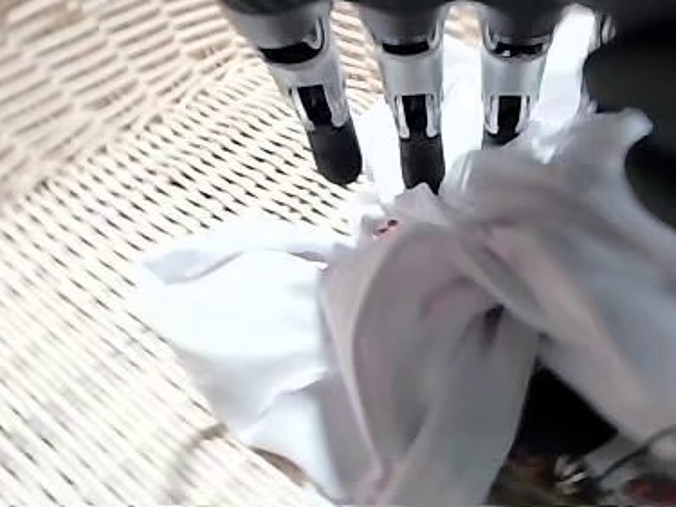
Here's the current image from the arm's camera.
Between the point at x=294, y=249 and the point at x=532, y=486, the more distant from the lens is the point at x=294, y=249.
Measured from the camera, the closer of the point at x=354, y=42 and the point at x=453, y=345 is the point at x=453, y=345.
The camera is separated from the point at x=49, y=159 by 0.26 meters.
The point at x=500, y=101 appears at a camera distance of 0.15 meters.
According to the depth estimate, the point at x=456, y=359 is 0.14 meters from the camera.
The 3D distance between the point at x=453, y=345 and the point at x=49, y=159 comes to 0.19 meters.
